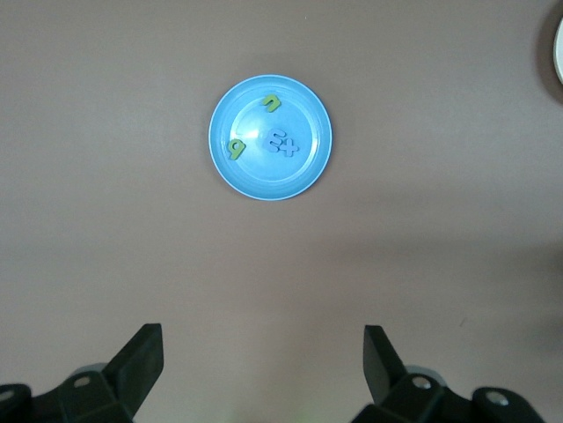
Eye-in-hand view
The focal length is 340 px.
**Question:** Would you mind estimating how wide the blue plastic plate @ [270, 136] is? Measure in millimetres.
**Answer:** 197

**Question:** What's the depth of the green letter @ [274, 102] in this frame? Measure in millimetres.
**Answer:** 555

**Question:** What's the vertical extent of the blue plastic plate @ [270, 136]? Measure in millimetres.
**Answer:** 20

